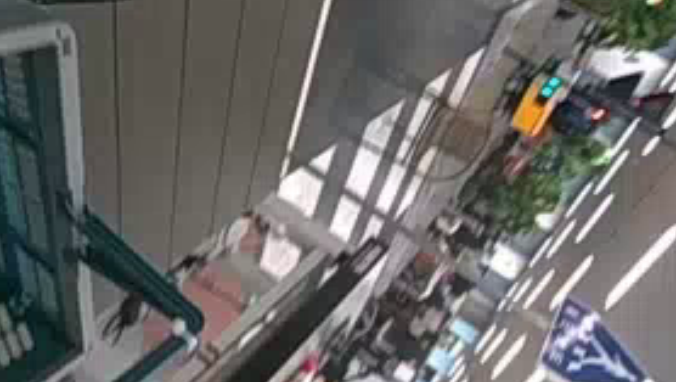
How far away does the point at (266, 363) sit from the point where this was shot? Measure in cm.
Approx. 166.5 cm.
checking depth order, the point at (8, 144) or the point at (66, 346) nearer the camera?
The point at (8, 144).
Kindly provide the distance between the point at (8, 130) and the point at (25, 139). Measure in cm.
Approx. 1.7 cm.
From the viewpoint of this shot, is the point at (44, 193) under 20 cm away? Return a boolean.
False
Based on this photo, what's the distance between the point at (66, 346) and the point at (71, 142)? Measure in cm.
Approx. 22.2 cm.
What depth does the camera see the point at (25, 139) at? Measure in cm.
Approx. 33.6 cm.
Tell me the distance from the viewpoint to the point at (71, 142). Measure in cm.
Approx. 31.9 cm.
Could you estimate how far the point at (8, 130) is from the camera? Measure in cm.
Approx. 34.4 cm.
